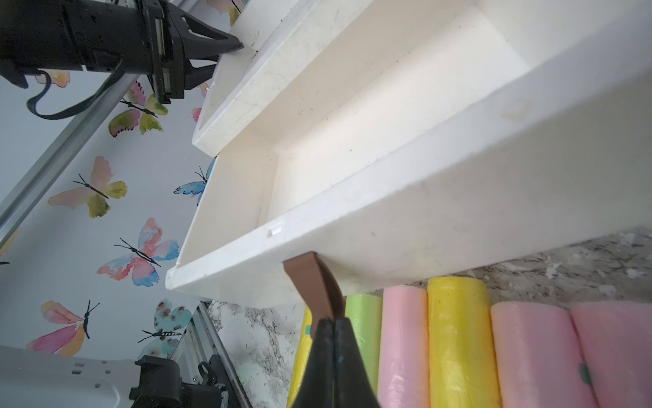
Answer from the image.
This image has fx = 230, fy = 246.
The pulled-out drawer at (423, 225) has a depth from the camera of 3.1 in.
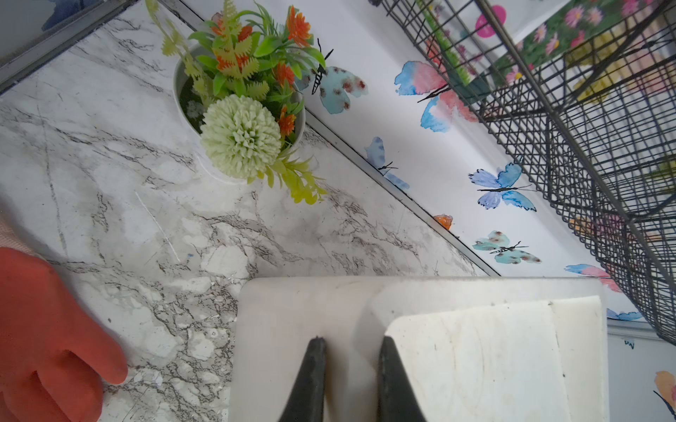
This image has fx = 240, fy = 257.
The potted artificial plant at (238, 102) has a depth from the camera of 7.3 in.
